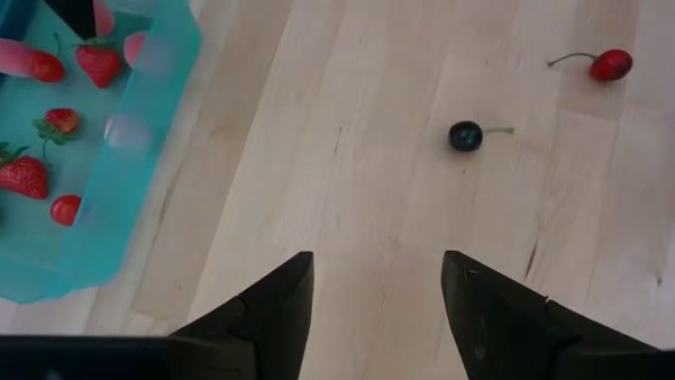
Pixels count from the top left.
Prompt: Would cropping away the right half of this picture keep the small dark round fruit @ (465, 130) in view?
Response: No

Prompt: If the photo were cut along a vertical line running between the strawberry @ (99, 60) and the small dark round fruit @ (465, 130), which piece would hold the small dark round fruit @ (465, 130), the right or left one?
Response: Right

